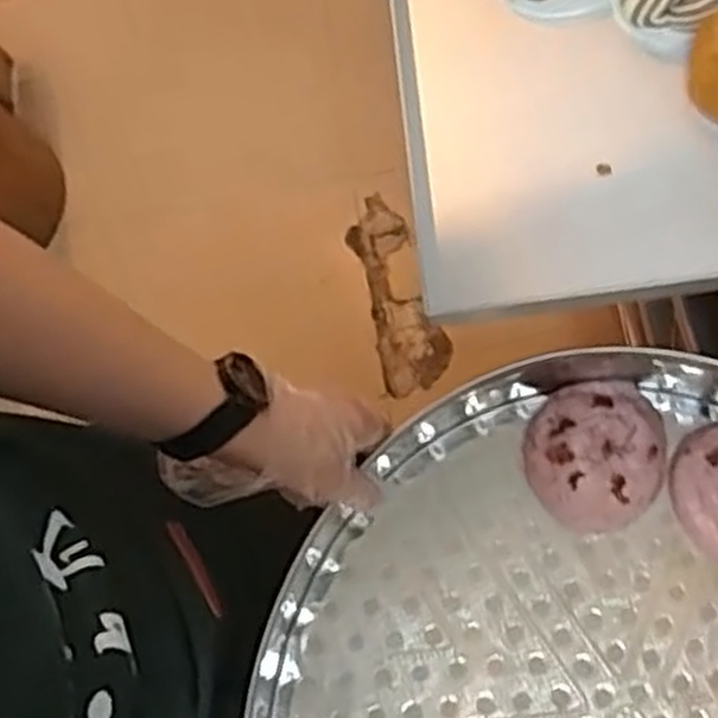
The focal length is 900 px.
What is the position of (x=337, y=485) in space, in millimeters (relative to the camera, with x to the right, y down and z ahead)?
(-9, 78, 570)

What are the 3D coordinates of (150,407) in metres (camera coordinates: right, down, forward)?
(-0.104, 0.025, 0.503)

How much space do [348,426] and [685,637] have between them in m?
0.305

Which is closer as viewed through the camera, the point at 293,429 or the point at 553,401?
the point at 293,429

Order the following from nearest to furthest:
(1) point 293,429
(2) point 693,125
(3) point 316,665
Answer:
(1) point 293,429 → (2) point 693,125 → (3) point 316,665

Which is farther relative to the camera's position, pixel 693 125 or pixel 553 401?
pixel 553 401

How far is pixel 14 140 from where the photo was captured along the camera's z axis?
148.8 cm

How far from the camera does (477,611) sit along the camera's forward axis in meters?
0.678

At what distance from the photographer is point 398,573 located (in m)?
0.690

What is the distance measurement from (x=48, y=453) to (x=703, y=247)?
1.401ft

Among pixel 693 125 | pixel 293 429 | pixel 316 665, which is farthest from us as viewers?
pixel 316 665

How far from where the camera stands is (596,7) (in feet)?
2.045

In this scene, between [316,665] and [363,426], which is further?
[316,665]

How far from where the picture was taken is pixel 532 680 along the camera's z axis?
0.657 meters

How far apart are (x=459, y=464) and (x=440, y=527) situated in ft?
0.169

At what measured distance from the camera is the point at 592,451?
0.652 m

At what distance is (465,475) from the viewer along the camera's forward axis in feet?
2.327

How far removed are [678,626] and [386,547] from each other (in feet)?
0.748

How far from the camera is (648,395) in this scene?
0.701m

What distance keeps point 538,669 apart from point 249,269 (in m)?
1.028

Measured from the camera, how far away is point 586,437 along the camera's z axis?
65.5cm

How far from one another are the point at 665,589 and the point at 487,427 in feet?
0.605

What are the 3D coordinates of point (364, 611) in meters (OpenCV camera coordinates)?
(0.009, 0.187, 0.687)
